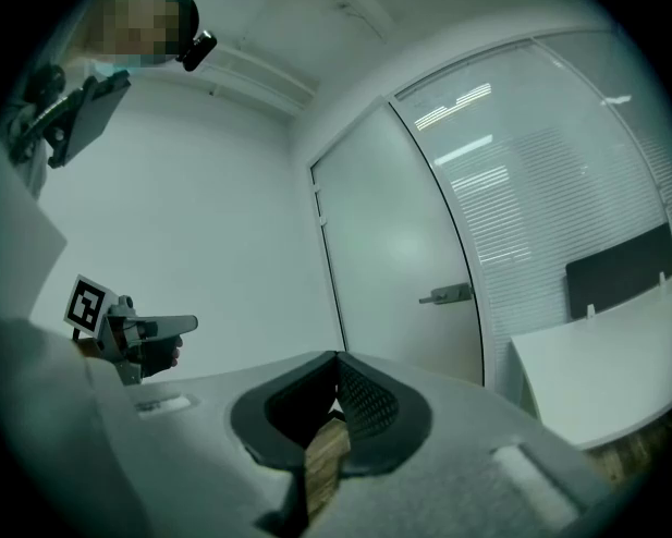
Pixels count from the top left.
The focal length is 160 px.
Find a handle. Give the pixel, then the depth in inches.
(452, 296), 22.9 inches
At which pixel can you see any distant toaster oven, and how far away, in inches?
not visible
